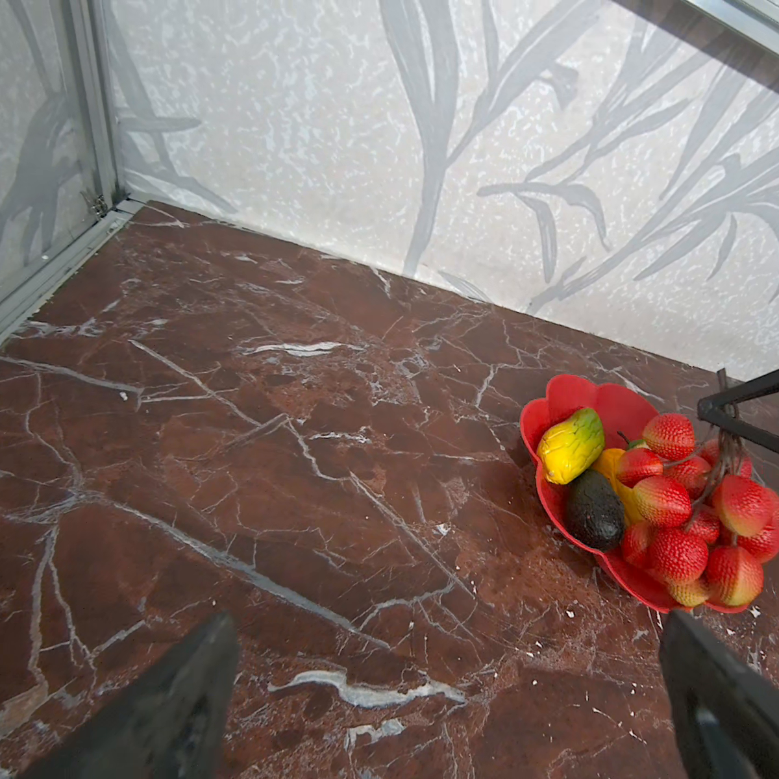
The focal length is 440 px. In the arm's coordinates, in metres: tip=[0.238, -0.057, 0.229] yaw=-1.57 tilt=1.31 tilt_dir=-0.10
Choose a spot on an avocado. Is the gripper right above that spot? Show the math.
Avocado: at (594, 508)
Spot straight below the gripper: below the image
Gap right in the image ≈ 0.206 m
Gap up in the image ≈ 0.179 m
Image right, in the arm's axes = (cos(yaw), sin(yaw)) = (cos(-1.57), sin(-1.57)) = (0.001, -1.000)
Image up, in the arm's axes = (-sin(yaw), cos(yaw)) = (1.000, 0.001)
Move = gap right × image right + gap up × image up = 0.206 × (0.001, -1.000) + 0.179 × (1.000, 0.001) = (0.179, -0.206) m
Goal = tip + move = (0.238, -0.057) + (0.179, -0.206) = (0.417, -0.263) m
Distance to move = √(0.179² + (-0.206)²) = 0.273 m
Lined up (within 0.02 m)? 0.273 ≥ 0.02, so no
